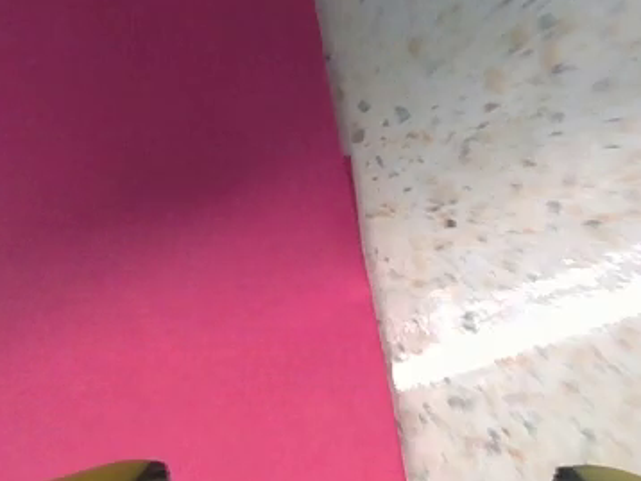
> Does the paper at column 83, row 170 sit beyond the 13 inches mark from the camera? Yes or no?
No
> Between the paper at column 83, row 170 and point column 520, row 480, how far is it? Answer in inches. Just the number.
4.9
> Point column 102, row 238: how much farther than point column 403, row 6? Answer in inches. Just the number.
0.8
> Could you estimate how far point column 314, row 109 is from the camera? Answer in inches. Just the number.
5.6
